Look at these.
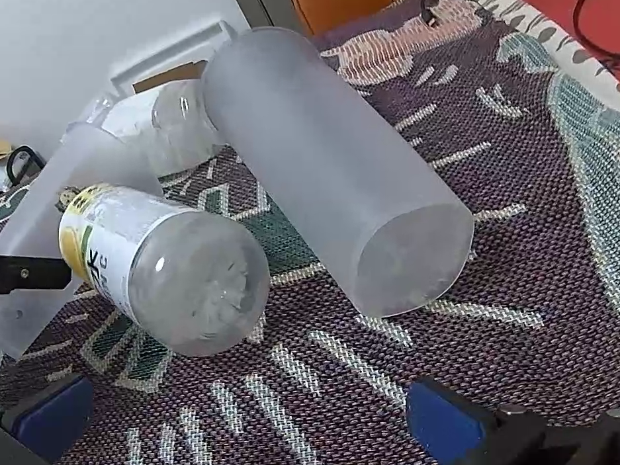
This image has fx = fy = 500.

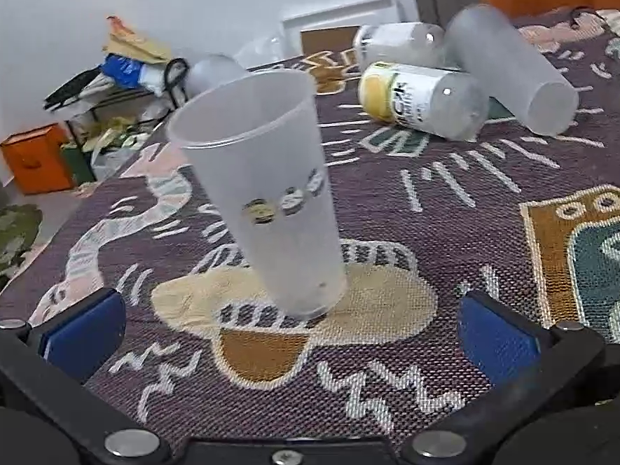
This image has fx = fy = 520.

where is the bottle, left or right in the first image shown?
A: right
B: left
B: left
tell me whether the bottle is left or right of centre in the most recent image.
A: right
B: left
A: right
